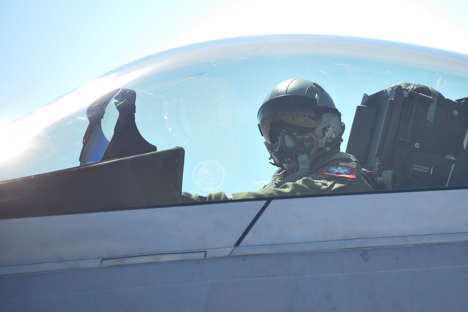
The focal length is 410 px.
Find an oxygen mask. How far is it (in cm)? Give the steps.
Location: (291, 149)
Edge pixels: (275, 162), (309, 135)
Apparent size = √((309 - 275)² + (162 - 135)²) = 43 px
True size ≈ 14.4 cm
Distance = focal length × true size / apparent size = 410 × 14.4 / 43 = 137.3 cm
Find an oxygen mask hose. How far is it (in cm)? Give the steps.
Location: (298, 173)
Edge pixels: (277, 188), (308, 158)
Apparent size = √((308 - 277)² + (188 - 158)²) = 43 px
True size ≈ 13.7 cm
Distance = focal length × true size / apparent size = 410 × 13.7 / 43 = 130.6 cm
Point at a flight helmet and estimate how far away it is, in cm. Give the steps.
Location: (299, 122)
Edge pixels: (288, 168), (308, 80)
Apparent size = √((308 - 288)² + (168 - 80)²) = 90 px
True size ≈ 30.1 cm
Distance = focal length × true size / apparent size = 410 × 30.1 / 90 = 137.1 cm
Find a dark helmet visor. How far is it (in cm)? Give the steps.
Location: (287, 116)
Edge pixels: (259, 122), (315, 110)
Apparent size = √((315 - 259)² + (122 - 110)²) = 57 px
True size ≈ 19.2 cm
Distance = focal length × true size / apparent size = 410 × 19.2 / 57 = 138.1 cm
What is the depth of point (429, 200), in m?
1.020
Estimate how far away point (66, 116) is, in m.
1.187
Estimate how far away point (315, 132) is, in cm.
141.1
